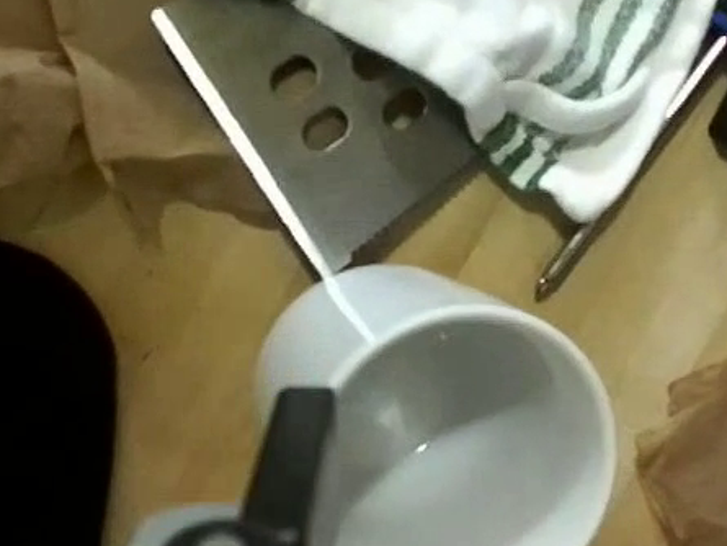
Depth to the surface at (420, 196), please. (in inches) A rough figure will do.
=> 14 inches.
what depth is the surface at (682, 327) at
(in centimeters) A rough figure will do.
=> 41 centimeters.
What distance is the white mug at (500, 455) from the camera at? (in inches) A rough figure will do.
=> 13 inches.
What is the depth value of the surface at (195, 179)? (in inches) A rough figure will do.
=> 14 inches.
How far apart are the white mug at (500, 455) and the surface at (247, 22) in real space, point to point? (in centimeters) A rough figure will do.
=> 14 centimeters.
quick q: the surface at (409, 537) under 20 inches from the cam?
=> Yes.
